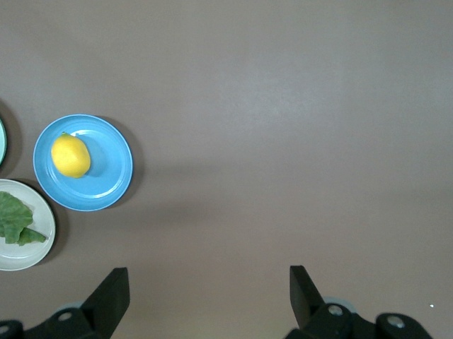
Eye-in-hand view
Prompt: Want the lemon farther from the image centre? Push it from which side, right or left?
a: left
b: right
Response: b

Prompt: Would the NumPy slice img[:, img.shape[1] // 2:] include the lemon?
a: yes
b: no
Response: b

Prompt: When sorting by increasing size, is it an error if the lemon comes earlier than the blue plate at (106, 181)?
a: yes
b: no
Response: b

